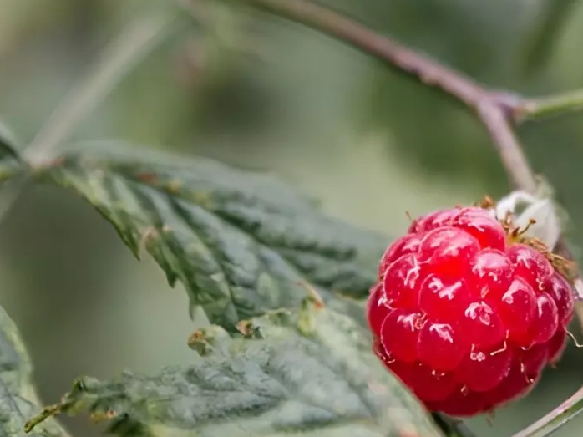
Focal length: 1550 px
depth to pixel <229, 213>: 14.3 centimeters
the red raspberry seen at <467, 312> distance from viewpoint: 12.1 centimeters
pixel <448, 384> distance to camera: 12.2 centimeters
